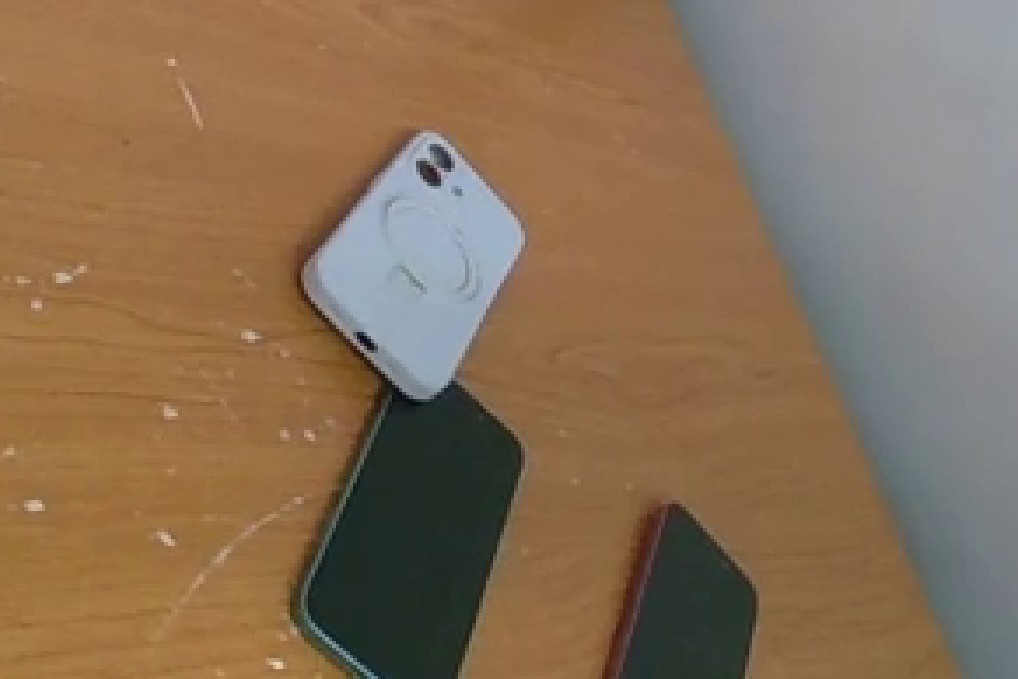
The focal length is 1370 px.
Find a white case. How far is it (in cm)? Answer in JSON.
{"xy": [411, 267], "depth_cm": 58.5}
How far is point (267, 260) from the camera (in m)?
0.549
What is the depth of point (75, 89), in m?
0.520
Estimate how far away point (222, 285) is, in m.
0.524
